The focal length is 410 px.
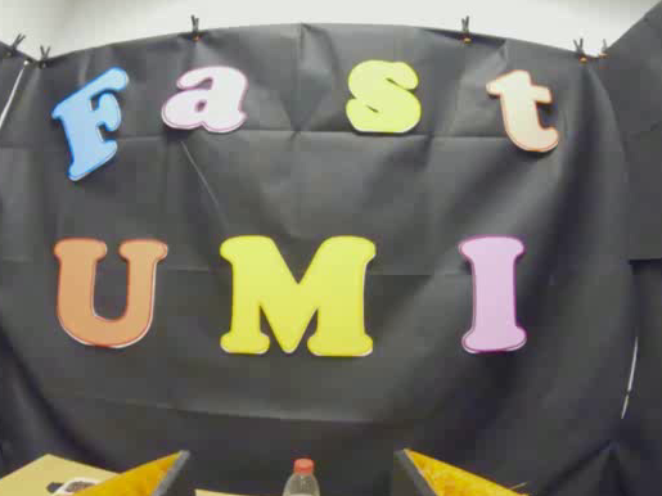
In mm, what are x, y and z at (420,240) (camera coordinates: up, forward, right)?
(21, 961, 212)

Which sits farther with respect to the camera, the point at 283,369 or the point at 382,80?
the point at 382,80

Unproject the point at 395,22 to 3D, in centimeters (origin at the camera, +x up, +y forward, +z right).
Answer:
(79.7, 108.2, 20.9)

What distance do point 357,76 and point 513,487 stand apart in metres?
1.341

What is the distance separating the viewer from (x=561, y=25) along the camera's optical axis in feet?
3.512

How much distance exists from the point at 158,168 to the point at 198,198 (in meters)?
0.150

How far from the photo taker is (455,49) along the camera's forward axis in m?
1.051

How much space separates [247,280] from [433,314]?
443 millimetres

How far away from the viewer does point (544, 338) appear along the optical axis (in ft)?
3.018

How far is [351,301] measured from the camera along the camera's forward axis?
0.945m

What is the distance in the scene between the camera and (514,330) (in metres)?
0.917

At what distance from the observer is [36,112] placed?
98.8cm

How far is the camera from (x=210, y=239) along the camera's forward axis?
0.958 metres

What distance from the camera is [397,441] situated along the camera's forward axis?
0.895 m

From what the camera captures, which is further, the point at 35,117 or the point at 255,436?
the point at 35,117

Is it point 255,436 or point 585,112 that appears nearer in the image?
point 255,436

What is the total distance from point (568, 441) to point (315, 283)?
0.846 meters

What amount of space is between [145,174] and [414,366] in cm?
86.0

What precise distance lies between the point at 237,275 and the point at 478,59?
97.8 cm

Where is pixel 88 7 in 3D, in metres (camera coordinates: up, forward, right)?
(1.137, 1.151, -0.932)

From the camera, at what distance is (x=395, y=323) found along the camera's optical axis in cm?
93.6
